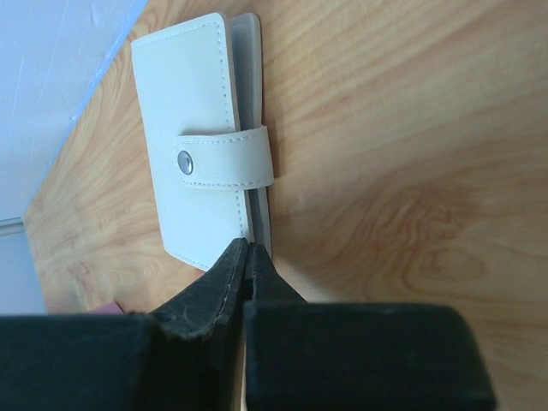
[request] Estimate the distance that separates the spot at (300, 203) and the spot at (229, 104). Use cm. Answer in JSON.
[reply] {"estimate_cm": 4.5}
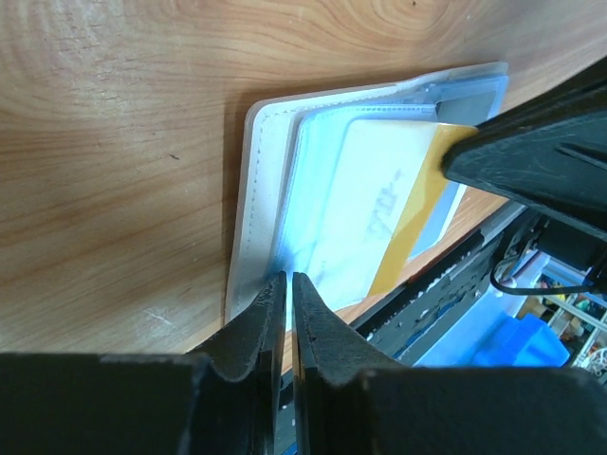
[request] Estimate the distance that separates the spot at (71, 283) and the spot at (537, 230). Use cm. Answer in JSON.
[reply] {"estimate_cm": 46.3}
